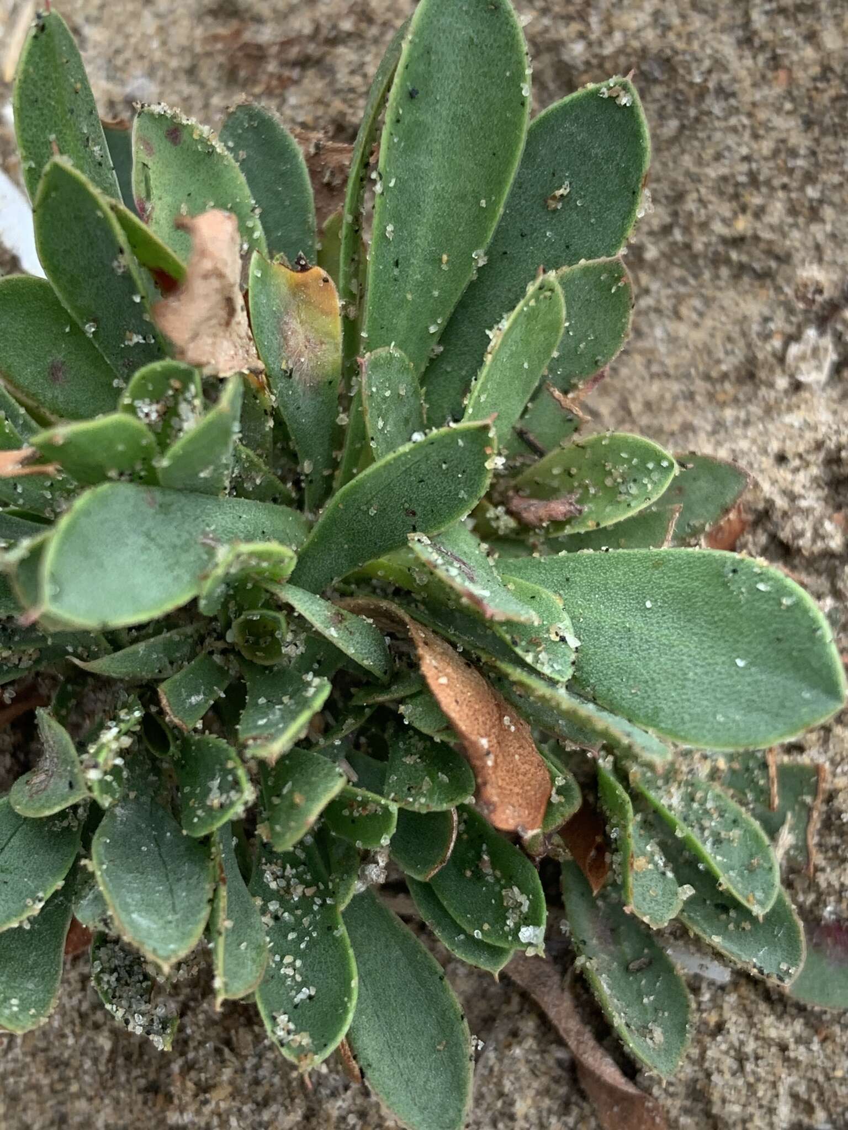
Q1. For the brown plant debris at (476, 725) and the green leaf at (546, 228), which is farther from the camera?
A1. That would be the green leaf.

Q2. what is distance between the green leaf at (546, 228) and the brown plant debris at (476, 725)
In centimetres, please.
A2. It comes to 5 cm.

